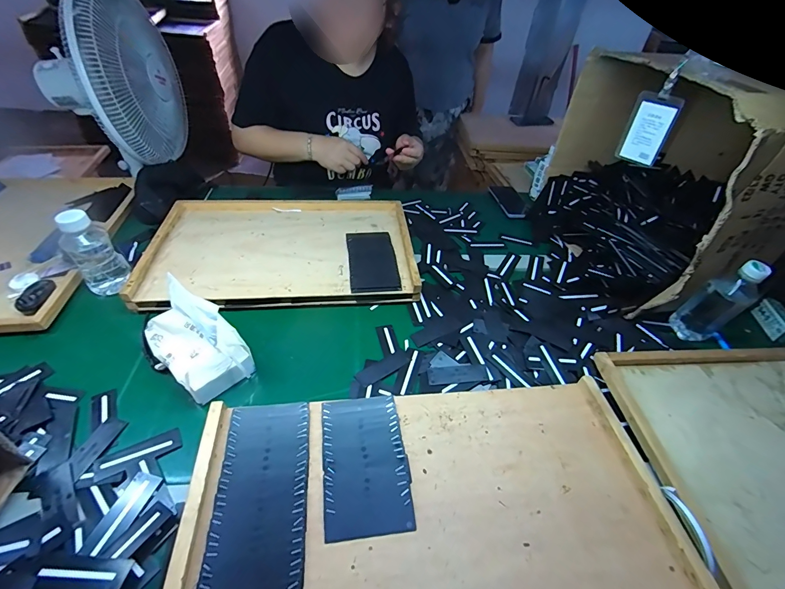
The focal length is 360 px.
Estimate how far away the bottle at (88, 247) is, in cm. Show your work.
Opposite edges: (60, 212), (119, 292)
Physical span: about 17.0 cm
Span in the image = sqrt((119 - 60)^2 + (292 - 212)^2) = 99 px
Depth = focal length * physical span / span in the image = 360 * 17.0 / 99 = 61.8 cm
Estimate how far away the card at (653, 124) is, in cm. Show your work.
Opposite edges: (670, 95), (641, 165)
Physical span: about 12.1 cm
Span in the image = sqrt((670 - 641)^2 + (165 - 95)^2) = 76 px
Depth = focal length * physical span / span in the image = 360 * 12.1 / 76 = 57.3 cm
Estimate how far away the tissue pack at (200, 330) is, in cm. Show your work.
Opposite edges: (166, 274), (248, 377)
Physical span: about 18.9 cm
Span in the image = sqrt((248 - 166)^2 + (377 - 274)^2) = 132 px
Depth = focal length * physical span / span in the image = 360 * 18.9 / 132 = 51.5 cm
